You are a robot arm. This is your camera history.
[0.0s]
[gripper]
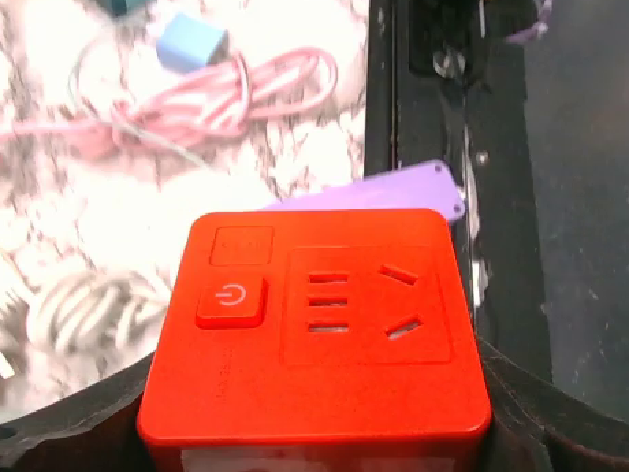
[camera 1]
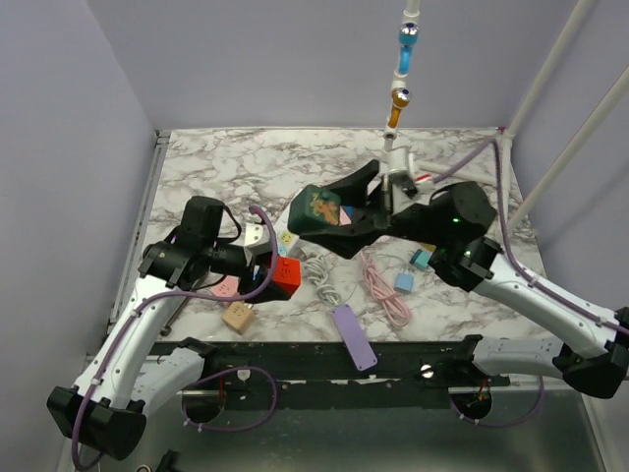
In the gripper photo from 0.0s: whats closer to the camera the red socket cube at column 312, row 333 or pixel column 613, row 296 The red socket cube at column 312, row 333.
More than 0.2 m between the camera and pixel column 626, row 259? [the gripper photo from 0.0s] Yes.
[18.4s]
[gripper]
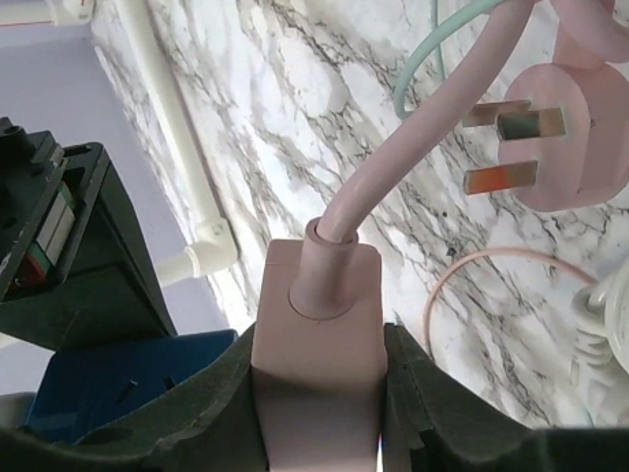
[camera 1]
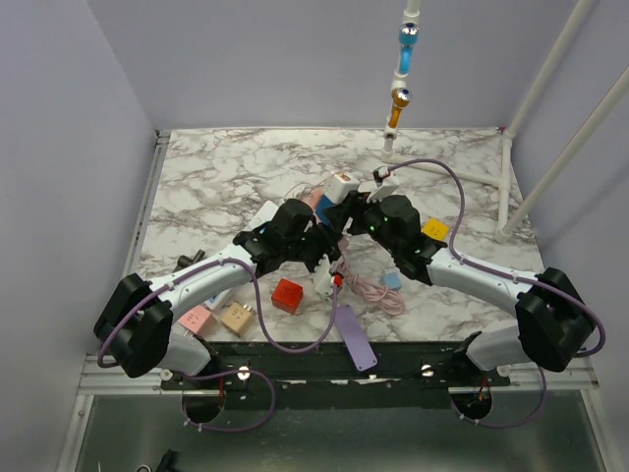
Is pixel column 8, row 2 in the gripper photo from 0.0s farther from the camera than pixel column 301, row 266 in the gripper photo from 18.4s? Yes.
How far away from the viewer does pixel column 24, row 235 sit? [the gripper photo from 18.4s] Around 0.111 m.
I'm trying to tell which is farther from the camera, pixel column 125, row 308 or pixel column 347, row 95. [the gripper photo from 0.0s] Pixel column 347, row 95.
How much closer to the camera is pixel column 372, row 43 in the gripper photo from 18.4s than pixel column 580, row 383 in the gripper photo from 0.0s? 0.085 m.
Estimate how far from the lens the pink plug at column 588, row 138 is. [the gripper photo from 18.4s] Around 0.144 m.
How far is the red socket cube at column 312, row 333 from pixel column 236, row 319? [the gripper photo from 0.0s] Around 0.014 m.
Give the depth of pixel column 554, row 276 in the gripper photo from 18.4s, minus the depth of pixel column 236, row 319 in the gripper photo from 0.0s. 0.148 m.
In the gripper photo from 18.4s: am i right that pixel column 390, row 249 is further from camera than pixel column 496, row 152 Yes.
